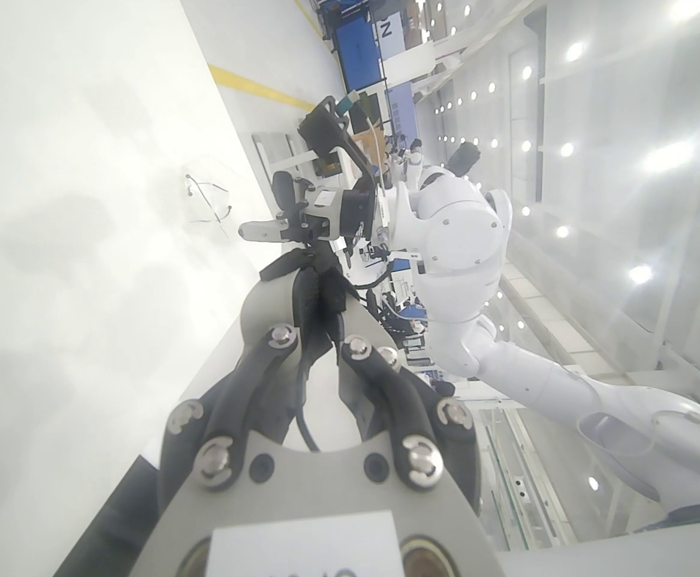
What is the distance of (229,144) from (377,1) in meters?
6.798

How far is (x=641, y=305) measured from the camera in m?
5.171

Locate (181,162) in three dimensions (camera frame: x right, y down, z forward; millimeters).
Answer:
(-221, -164, 323)

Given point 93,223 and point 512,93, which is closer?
point 93,223

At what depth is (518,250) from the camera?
23.412 ft

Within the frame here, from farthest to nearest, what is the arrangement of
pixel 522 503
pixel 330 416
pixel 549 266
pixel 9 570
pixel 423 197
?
1. pixel 549 266
2. pixel 522 503
3. pixel 330 416
4. pixel 423 197
5. pixel 9 570

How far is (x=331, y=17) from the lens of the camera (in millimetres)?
4820

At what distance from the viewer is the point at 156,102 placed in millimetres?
297

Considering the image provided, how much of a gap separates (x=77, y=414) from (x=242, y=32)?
276.6cm

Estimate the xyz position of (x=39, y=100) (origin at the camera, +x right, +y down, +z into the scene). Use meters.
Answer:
(-0.250, -0.150, 0.185)

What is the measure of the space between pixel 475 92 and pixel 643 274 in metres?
5.110

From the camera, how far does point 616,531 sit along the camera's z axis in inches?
208.08

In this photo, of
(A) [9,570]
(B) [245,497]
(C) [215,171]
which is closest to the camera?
(B) [245,497]

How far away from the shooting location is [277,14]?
8.876 ft

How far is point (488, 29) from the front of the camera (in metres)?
5.877

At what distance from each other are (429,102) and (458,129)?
3.542 feet

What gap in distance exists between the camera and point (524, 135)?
20.359 ft

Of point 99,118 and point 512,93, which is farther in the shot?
point 512,93

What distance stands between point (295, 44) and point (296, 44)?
82mm

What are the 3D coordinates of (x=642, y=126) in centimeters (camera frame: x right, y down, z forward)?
(451.2, -254.1, 451.6)

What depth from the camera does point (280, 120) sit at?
227.7cm

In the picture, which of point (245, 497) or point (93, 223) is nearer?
point (245, 497)

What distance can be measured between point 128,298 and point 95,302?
0.091ft
